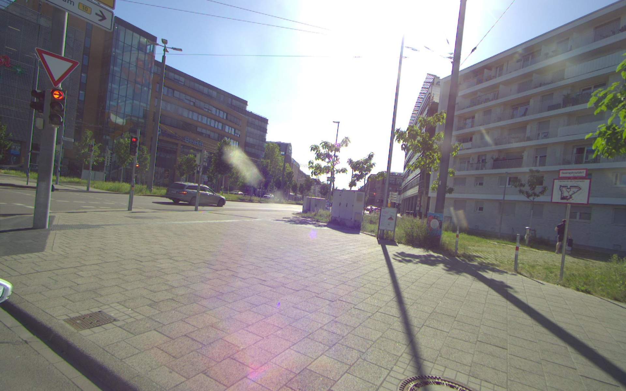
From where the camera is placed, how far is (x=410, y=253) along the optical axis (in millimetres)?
9882

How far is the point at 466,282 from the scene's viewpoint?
21.5ft

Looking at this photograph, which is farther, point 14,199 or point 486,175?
point 486,175

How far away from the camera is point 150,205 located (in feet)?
61.5

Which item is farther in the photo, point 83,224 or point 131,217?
point 131,217

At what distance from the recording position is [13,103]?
47.2m

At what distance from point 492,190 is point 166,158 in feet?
218

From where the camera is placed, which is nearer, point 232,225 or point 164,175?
point 232,225

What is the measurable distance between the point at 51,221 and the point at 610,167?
124 ft

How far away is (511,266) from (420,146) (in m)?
7.71

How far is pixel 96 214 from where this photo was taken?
1158 centimetres

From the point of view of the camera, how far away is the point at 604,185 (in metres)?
28.3

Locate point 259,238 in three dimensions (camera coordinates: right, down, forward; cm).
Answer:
(-166, 98, 966)

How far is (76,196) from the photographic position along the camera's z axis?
59.6 feet

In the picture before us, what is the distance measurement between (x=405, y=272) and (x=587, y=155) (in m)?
32.7

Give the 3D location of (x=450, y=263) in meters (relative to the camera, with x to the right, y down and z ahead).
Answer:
(3.70, 1.54, 8.74)

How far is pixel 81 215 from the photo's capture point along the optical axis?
10892mm

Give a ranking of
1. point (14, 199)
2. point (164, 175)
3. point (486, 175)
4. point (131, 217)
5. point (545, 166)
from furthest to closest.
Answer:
1. point (164, 175)
2. point (486, 175)
3. point (545, 166)
4. point (14, 199)
5. point (131, 217)

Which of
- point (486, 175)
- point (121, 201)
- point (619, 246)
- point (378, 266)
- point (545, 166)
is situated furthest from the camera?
point (486, 175)

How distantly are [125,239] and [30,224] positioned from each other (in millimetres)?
2934

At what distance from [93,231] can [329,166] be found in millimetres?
19821

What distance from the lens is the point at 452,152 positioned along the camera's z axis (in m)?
14.1

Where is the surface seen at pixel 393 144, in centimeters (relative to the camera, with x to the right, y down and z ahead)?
(314, -229, 1285)
